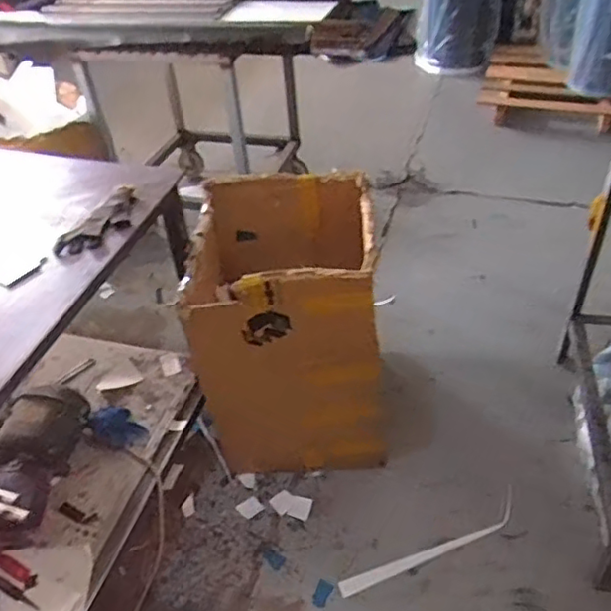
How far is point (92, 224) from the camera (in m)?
1.234
